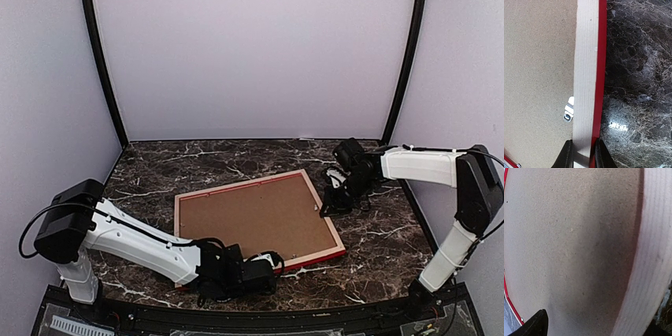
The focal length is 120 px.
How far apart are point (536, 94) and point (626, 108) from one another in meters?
0.111

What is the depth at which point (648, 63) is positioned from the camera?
117mm

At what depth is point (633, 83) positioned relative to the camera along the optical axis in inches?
4.94

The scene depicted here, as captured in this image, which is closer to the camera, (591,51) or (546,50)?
(591,51)

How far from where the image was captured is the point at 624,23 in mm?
116

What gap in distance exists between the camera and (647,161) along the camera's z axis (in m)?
0.137

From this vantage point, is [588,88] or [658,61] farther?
[658,61]

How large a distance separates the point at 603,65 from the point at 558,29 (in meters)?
0.072

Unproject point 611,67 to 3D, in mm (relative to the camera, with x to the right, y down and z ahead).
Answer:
(26, -18, 130)

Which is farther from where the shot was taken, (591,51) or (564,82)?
(564,82)

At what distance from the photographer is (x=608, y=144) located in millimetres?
150

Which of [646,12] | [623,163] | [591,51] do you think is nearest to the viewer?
[591,51]

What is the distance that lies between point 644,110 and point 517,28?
0.200 meters

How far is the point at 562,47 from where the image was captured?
122 mm

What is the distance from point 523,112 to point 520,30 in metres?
0.119

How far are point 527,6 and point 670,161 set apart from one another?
1.010 ft

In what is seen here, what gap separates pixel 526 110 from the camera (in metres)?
0.154

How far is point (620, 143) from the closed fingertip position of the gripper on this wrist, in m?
0.075

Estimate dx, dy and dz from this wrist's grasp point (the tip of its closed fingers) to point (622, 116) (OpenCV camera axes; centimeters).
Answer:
(4.5, -1.3, 4.3)

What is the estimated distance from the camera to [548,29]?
12.3cm

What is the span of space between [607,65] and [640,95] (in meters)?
0.050

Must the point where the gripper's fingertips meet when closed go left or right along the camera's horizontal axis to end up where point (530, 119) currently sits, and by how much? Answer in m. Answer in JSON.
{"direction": "left", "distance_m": 0.081}

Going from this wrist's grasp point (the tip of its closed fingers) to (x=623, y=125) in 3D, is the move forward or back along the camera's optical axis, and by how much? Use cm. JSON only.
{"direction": "forward", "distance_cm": 4.5}

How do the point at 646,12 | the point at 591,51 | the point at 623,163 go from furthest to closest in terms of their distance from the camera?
the point at 623,163 → the point at 646,12 → the point at 591,51

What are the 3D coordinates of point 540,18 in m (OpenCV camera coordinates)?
(-0.056, -0.079, 0.123)

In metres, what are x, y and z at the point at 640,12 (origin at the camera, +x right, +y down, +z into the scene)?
(0.058, -0.078, 0.107)

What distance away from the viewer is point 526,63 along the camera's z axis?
13.9cm
